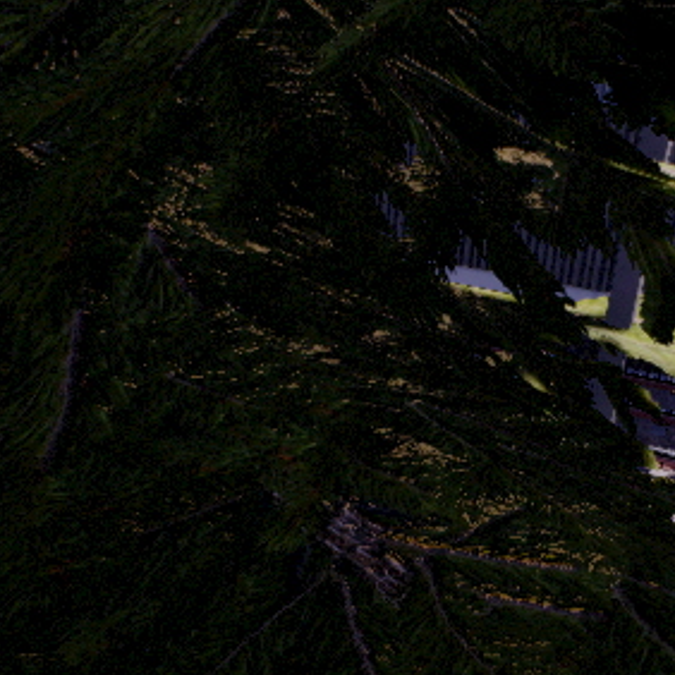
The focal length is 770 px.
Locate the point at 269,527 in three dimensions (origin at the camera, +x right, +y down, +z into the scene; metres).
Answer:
(-0.10, 0.31, 1.21)

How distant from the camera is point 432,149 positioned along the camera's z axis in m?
2.46

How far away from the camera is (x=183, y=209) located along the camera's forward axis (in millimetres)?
2561

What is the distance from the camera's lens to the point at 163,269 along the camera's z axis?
2.14 metres

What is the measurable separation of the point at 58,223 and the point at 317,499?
560 mm

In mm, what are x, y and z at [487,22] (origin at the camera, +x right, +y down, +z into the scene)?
(218, -421, 1125)

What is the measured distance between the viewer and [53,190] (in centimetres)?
103

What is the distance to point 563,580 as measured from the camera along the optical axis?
1.02 metres

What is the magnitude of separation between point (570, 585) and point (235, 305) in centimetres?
125

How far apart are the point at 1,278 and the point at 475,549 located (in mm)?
694

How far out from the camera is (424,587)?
1043 mm

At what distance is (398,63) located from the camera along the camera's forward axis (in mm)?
2994

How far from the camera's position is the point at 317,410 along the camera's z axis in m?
1.57

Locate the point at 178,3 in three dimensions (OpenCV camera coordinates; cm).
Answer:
(-22, -49, 134)

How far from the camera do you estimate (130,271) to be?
83.1 inches
